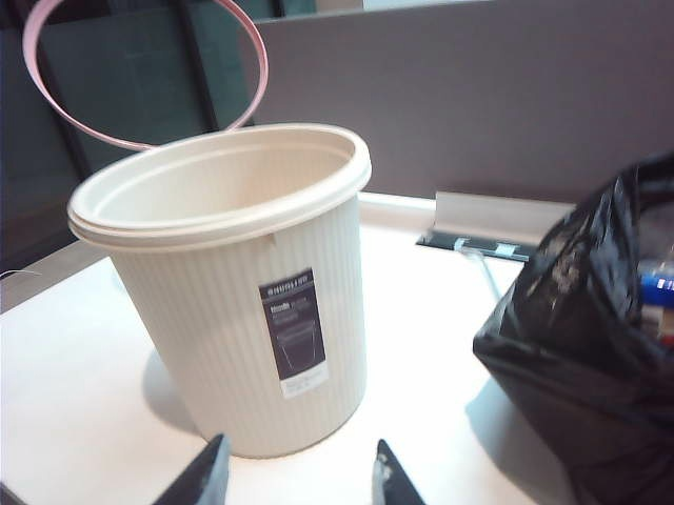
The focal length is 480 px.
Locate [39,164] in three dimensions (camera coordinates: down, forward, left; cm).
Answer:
(-49.7, 276.5, 174.5)

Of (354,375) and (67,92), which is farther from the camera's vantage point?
(67,92)

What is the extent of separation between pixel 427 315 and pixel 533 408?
0.250 m

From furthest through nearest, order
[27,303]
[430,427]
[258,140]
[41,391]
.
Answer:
[27,303] → [41,391] → [258,140] → [430,427]

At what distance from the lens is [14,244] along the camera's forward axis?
2738mm

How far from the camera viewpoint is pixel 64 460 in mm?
480

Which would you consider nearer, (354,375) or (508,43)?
(354,375)

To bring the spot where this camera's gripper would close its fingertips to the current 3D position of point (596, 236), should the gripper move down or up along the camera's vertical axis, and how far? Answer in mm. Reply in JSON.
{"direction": "up", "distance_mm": 46}

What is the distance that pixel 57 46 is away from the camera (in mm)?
2713

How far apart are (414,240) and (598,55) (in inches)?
14.21

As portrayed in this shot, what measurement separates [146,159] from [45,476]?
12.78 inches

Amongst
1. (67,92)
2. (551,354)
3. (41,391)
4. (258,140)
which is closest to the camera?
(551,354)

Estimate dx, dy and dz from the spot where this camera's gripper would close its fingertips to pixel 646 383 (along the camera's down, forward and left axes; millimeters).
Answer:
(28, 141, -158)

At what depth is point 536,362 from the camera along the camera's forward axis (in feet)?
1.097

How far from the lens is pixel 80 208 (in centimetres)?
35.6

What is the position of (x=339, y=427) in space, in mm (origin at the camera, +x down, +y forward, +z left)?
(173, 471, 3)

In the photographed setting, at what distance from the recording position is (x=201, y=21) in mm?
3490

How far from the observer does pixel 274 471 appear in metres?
0.436

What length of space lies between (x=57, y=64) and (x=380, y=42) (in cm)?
267.6

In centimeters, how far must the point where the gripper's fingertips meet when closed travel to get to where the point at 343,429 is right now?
39.6

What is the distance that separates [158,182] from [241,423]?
25.0 centimetres

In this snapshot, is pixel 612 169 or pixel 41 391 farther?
pixel 612 169

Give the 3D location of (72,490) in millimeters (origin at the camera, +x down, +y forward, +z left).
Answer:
(224, 447, 253)

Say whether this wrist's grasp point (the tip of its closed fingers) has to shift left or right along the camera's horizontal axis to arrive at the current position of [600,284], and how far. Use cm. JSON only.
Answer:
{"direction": "right", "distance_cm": 14.5}

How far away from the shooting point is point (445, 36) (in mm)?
716

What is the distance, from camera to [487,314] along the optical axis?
59.9 centimetres

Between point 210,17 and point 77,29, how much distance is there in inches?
40.94
